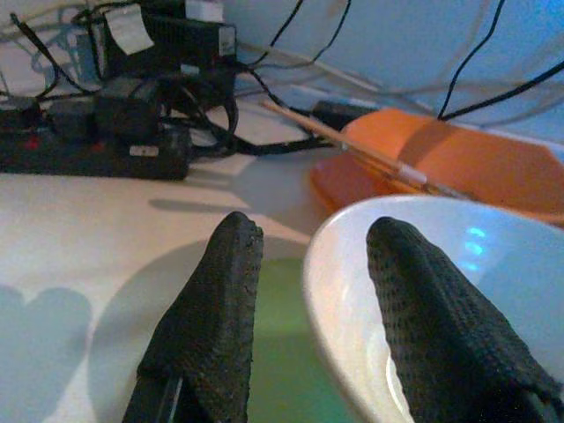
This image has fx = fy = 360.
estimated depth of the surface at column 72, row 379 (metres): 0.174
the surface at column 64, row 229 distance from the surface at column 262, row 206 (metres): 0.156
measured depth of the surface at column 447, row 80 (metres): 0.441
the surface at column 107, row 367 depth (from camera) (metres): 0.180
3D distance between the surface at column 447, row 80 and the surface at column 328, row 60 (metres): 0.164
